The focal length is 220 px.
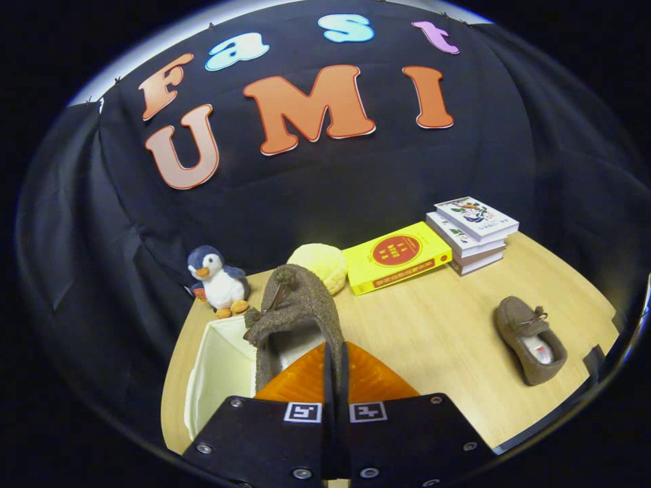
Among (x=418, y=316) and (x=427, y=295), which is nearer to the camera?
(x=418, y=316)

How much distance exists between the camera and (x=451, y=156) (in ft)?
2.150

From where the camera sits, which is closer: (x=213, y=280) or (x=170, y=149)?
(x=213, y=280)

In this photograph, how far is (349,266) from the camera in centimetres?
57.3

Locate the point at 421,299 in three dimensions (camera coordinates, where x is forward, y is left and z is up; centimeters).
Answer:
(45.8, -21.7, -14.3)

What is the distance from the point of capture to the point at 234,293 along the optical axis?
535 millimetres

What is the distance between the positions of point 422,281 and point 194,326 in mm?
649

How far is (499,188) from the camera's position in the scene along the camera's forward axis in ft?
2.299

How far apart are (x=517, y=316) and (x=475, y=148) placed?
2.365 ft

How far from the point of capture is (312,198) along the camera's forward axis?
2.327 feet

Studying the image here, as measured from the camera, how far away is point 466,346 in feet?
1.004

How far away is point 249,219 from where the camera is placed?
733mm

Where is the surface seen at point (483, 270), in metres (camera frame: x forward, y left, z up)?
(0.467, -0.406, -0.076)

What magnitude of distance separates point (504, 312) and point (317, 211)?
62.7cm

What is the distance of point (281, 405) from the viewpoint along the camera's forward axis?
6.3 centimetres

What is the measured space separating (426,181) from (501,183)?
38.5cm

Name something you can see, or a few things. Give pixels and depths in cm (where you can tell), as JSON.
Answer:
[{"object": "black cloth wall", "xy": [101, 257]}, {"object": "storage box", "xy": [218, 372], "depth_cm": 26.6}, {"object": "held shoe", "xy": [296, 312]}, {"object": "plush penguin", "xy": [217, 282], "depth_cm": 51.6}, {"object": "counter", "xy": [433, 339], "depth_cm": 34.8}, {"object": "yellow book", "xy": [399, 257], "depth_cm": 52.9}]
